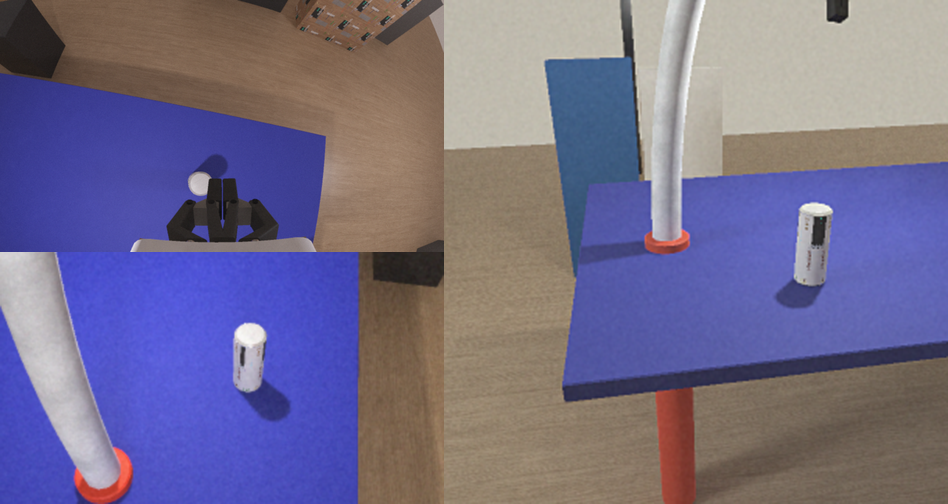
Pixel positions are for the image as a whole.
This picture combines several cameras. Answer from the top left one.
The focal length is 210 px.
left or right from the gripper to the can	left
fingertips to the can along approach axis	241 millimeters
